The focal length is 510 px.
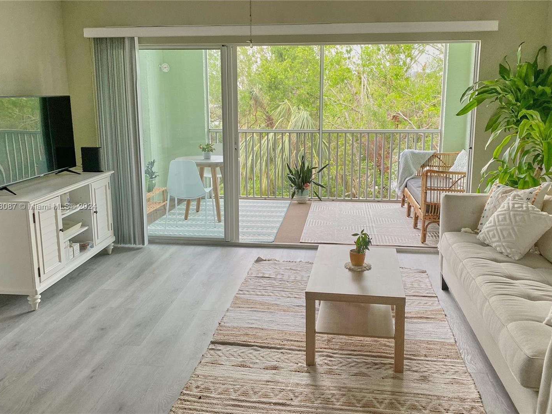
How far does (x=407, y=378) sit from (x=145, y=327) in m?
1.58

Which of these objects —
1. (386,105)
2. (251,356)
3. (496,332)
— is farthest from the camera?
(386,105)

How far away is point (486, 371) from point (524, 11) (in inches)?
118

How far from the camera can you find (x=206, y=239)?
4869 millimetres

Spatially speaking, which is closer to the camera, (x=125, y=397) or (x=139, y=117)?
(x=125, y=397)

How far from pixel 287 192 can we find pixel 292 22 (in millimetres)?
3101

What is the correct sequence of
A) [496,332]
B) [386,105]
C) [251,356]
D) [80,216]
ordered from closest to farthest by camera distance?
1. [496,332]
2. [251,356]
3. [80,216]
4. [386,105]

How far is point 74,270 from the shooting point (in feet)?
13.7

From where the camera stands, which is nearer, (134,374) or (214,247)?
(134,374)

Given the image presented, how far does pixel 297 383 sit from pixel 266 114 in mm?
5166

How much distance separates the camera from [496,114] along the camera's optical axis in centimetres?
409

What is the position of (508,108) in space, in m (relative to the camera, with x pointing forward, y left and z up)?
(3.94, -1.81, 0.77)

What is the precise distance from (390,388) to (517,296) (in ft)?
2.46

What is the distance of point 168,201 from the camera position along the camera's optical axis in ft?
16.0

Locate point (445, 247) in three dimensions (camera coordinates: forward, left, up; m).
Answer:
(3.45, -1.16, -0.28)

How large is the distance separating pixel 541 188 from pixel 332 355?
1694 millimetres

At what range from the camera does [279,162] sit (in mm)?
7059

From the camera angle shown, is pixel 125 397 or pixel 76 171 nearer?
pixel 125 397

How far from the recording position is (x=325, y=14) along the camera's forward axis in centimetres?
424

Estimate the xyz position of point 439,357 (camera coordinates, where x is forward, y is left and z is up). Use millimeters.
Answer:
(2670, -866, -793)

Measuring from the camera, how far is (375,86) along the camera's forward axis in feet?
23.2

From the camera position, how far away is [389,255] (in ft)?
10.1

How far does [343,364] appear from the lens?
262 cm
